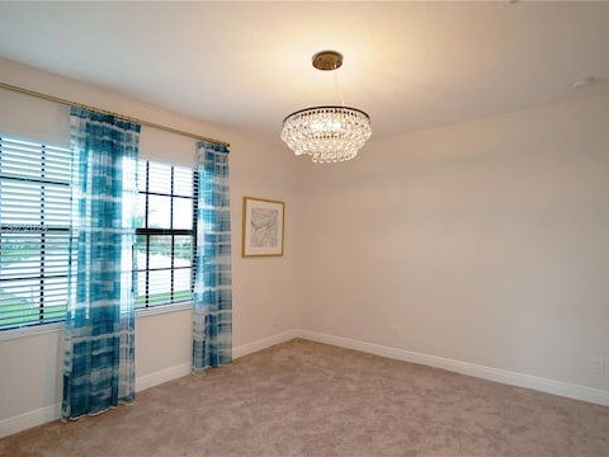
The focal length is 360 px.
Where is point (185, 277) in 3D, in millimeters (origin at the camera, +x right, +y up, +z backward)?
(-1241, -509, -3758)

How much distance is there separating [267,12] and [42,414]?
125 inches

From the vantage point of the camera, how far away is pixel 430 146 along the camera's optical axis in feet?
13.6

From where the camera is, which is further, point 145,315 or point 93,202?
point 145,315

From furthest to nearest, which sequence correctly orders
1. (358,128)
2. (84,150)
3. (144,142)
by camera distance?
1. (144,142)
2. (84,150)
3. (358,128)

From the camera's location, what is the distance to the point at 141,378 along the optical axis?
3.29 metres

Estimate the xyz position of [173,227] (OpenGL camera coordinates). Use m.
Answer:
(-1.34, 0.01, -3.65)

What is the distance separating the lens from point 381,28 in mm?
2137

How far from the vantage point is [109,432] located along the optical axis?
8.44 feet

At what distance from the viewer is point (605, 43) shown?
2.36 meters

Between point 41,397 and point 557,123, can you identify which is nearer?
point 41,397

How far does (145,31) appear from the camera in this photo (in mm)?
2158

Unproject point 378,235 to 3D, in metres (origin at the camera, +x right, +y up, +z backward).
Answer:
(0.91, -0.09, -4.52)

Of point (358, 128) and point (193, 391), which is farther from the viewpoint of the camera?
point (193, 391)

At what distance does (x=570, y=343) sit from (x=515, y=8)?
2859mm

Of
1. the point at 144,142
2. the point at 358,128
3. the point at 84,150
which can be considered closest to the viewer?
the point at 358,128

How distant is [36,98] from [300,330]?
398 cm

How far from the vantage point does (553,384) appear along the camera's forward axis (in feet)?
11.1

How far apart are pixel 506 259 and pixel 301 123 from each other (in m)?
2.63

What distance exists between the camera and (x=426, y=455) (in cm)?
242

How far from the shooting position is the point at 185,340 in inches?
145

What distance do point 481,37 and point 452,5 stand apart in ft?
1.42

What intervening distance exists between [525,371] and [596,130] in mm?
2264
